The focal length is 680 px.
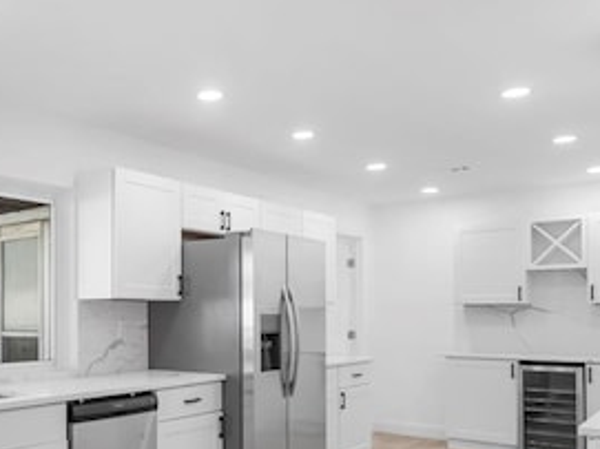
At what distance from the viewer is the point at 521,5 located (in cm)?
300

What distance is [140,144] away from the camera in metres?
4.59

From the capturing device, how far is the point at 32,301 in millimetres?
3939

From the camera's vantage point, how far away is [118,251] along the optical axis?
3.80 metres

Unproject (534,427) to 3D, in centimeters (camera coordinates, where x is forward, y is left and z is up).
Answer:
(639, -200, -182)

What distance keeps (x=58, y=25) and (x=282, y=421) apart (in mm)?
2743

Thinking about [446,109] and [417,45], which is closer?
[417,45]

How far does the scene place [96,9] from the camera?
265cm

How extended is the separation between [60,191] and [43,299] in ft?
2.22

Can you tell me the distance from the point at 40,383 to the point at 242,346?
1.23m

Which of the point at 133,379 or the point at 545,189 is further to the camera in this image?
the point at 545,189

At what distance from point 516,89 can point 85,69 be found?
228cm

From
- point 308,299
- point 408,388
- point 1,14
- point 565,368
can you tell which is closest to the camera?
point 1,14

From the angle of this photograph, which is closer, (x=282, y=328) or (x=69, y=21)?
(x=69, y=21)

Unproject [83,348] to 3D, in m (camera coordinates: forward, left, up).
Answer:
(3.91, 1.31, -0.75)

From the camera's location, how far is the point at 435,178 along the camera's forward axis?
647 centimetres

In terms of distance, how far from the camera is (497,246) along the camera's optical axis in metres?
7.07

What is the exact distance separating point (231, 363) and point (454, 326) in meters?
3.77

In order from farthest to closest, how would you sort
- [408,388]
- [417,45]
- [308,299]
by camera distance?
[408,388], [308,299], [417,45]

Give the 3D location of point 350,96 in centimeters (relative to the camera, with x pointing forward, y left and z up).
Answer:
(399, -24, 69)

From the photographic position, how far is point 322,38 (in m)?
3.15

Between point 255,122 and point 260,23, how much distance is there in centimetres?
145

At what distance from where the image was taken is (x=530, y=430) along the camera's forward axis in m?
6.40
